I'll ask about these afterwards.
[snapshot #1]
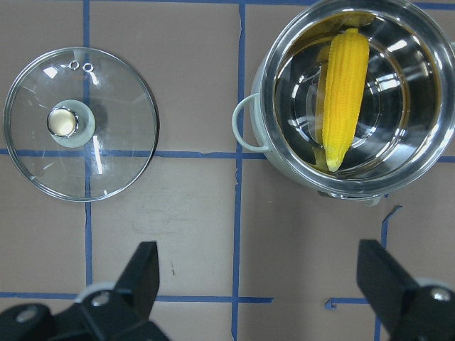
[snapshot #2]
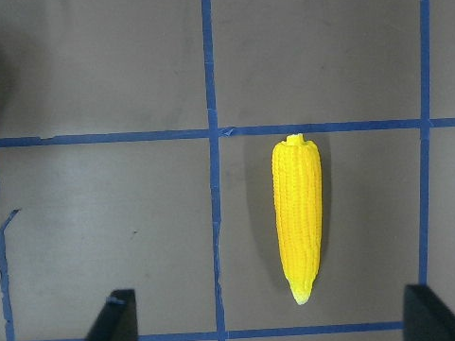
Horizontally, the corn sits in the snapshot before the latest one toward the right.
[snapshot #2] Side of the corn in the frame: right.
